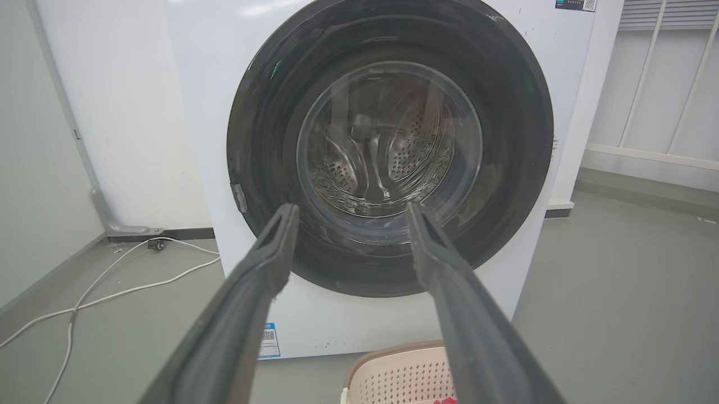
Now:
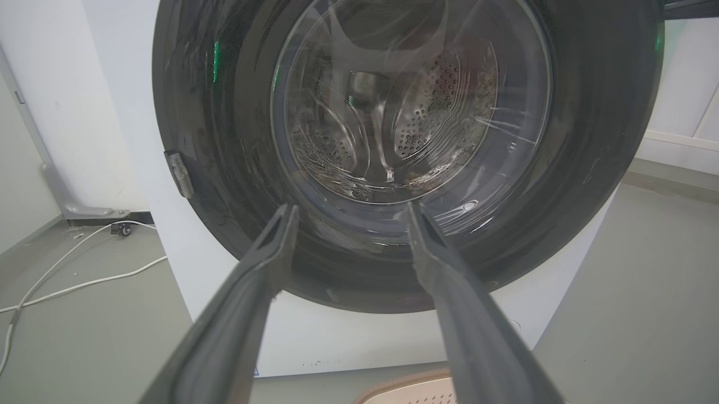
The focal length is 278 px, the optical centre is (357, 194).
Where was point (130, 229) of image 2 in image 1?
[163, 245]
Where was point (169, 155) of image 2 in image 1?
[234, 184]
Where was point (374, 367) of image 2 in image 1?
[374, 350]
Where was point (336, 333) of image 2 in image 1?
[342, 318]
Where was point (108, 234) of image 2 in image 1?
[145, 248]
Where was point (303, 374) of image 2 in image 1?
[316, 357]
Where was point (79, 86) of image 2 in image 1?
[128, 125]
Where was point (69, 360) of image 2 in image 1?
[123, 350]
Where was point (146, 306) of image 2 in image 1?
[183, 307]
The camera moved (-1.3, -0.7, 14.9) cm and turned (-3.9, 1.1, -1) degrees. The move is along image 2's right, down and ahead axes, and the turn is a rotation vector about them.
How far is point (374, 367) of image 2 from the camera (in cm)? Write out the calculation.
Same point in image 1: (374, 350)
Lens distortion: small
Without the rotation = (374, 350) rotated by (3.9, -1.1, 1) degrees = (366, 326)
Shift in y = 326 - 367 = -41 px
Pixels from centre = 326 - 194 = 132 px
Depth = (focal length * move down - pixels from centre * move ahead) / shift = (278 * (-0.7) - 132 * 14.9) / (-41) = (-194.6 - 1966.8) / (-41) = -2161.4 / (-41) = 52.7 cm
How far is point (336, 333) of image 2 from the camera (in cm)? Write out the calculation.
Same point in image 1: (342, 318)
Lens distortion: small
Without the rotation = (342, 318) rotated by (3.9, -1.1, 1) degrees = (335, 296)
Shift in y = 296 - 333 = -37 px
Pixels from centre = 296 - 194 = 102 px
Depth = (focal length * move down - pixels from centre * move ahead) / shift = (278 * (-0.7) - 102 * 14.9) / (-37) = (-194.6 - 1519.8) / (-37) = -1714.4 / (-37) = 46.3 cm
